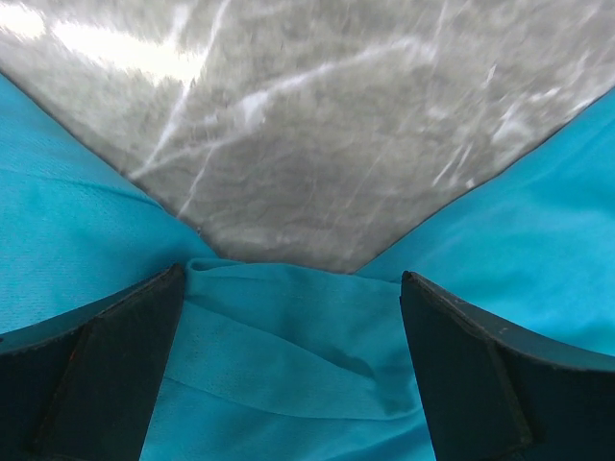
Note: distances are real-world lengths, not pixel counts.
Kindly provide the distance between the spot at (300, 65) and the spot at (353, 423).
About 0.165 meters
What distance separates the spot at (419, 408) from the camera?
About 0.188 meters
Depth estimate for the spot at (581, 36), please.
About 0.195 meters
